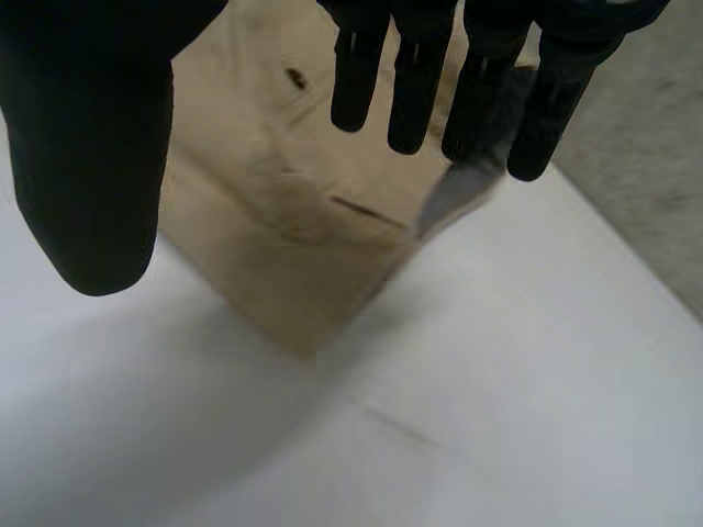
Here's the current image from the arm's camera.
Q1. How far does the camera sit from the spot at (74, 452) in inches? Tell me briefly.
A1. I'd estimate 5.4 in.

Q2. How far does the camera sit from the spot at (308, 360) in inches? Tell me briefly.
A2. I'd estimate 7.9 in.

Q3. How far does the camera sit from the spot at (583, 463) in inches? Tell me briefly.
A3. I'd estimate 9.9 in.

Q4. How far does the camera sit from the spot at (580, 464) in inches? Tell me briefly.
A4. I'd estimate 9.8 in.

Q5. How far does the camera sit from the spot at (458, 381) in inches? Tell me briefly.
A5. I'd estimate 9.4 in.

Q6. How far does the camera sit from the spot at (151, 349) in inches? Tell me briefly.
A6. I'd estimate 6.6 in.

